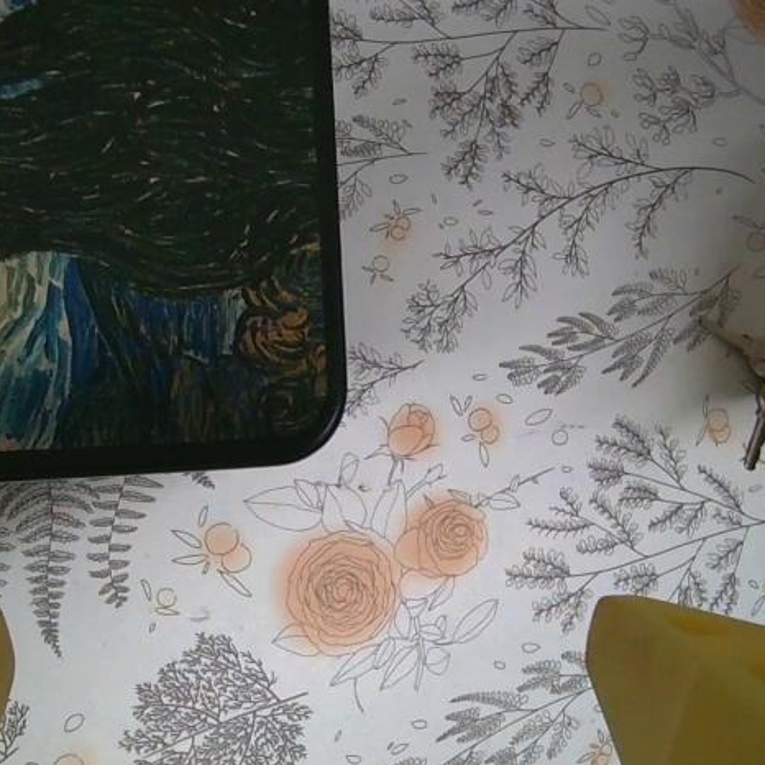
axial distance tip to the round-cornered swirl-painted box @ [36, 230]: 4.6 cm
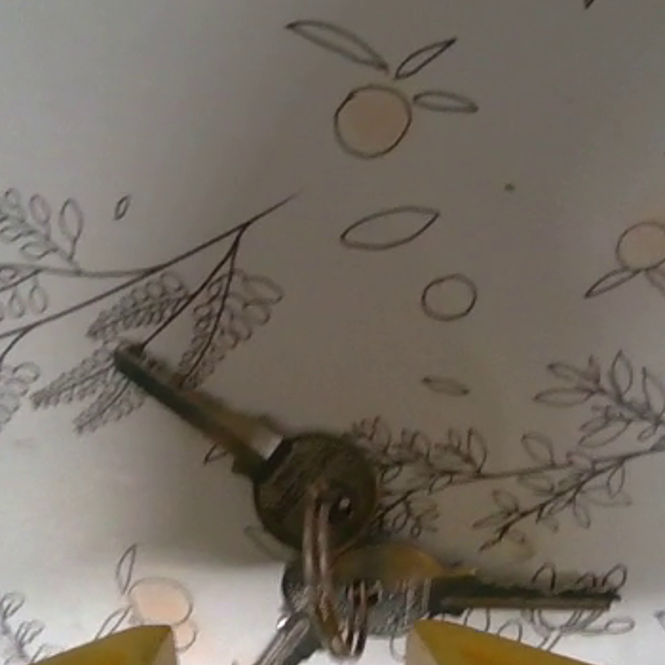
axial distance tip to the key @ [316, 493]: 1.5 cm
